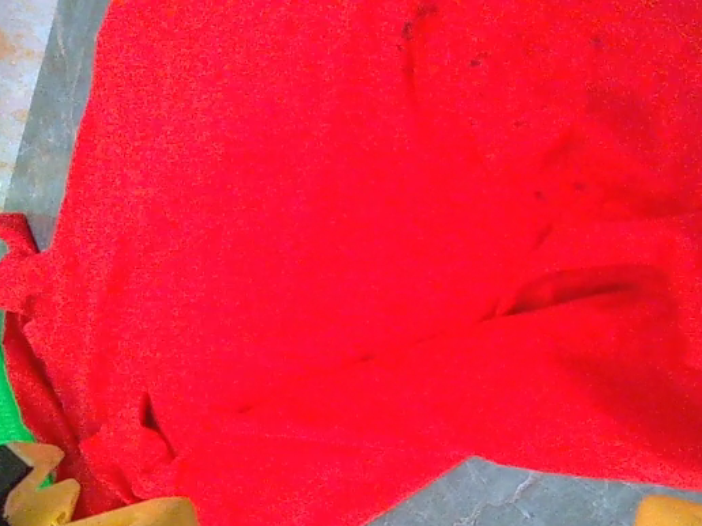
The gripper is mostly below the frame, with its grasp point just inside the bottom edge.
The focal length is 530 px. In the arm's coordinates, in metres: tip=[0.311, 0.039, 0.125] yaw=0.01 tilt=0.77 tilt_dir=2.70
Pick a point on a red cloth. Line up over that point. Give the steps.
Red cloth: pixel (377, 243)
Where the gripper would land: (618, 399)
Offset right in the image ≈ -0.103 m
Offset up in the image ≈ 0.048 m
Image right, in the arm's axes = (cos(yaw), sin(yaw)) = (cos(0.01), sin(0.01)) = (1.000, 0.010)
Image up, in the arm's axes = (-sin(yaw), cos(yaw)) = (-0.010, 1.000)
Move = offset right × image right + offset up × image up = -0.103 × (1.000, 0.010) + 0.048 × (-0.010, 1.000) = (-0.103, 0.047) m
Target = tip + move = (0.311, 0.039) + (-0.103, 0.047) = (0.208, 0.086) m
Length of the move = √((-0.103)² + 0.047²) = 0.113 m
Lined up before moving (within 0.02 m)? 0.113 ≥ 0.02, so no
